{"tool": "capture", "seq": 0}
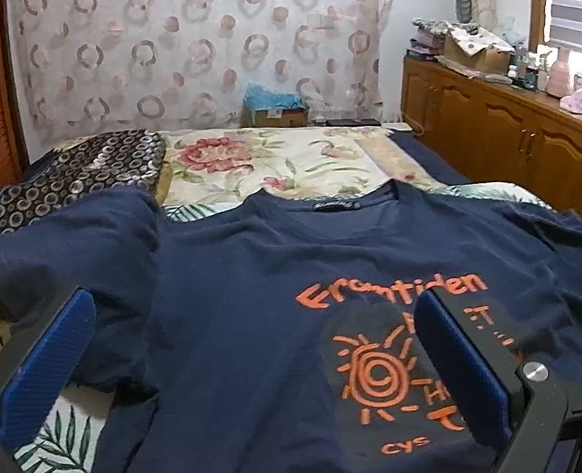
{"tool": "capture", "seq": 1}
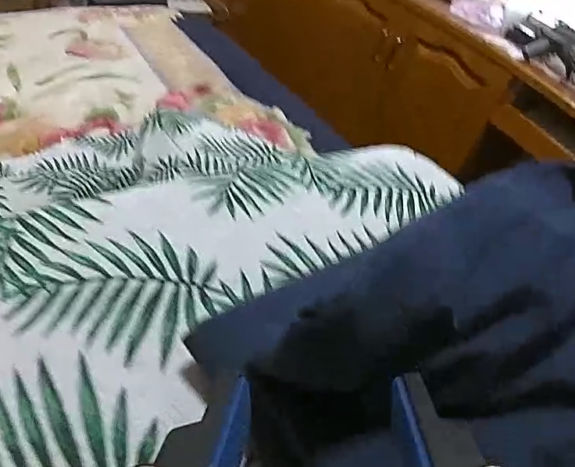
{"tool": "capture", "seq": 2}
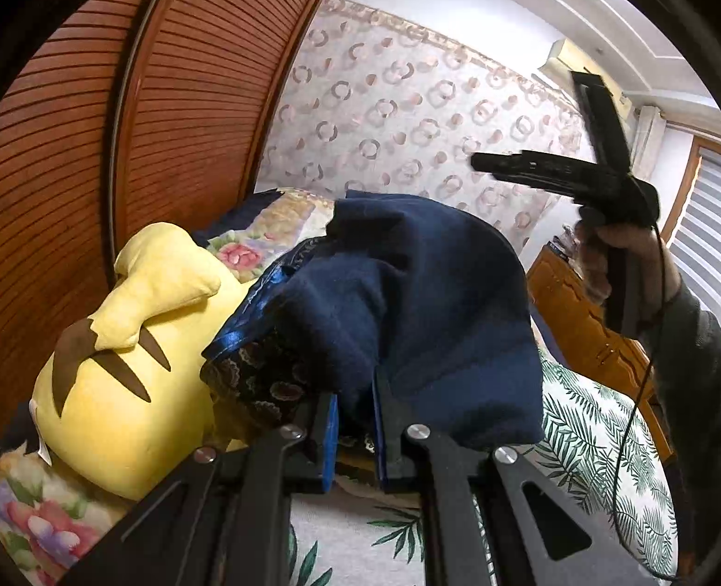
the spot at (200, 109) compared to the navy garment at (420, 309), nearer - the navy garment at (420, 309)
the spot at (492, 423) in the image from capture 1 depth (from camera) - 15.2 cm
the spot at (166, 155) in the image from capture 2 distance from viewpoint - 47.6 cm
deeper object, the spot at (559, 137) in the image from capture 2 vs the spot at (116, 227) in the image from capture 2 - the spot at (559, 137) in the image from capture 2
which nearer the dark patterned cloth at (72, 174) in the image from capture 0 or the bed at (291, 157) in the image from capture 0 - the dark patterned cloth
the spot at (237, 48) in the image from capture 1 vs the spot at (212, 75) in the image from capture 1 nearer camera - the spot at (212, 75) in the image from capture 1
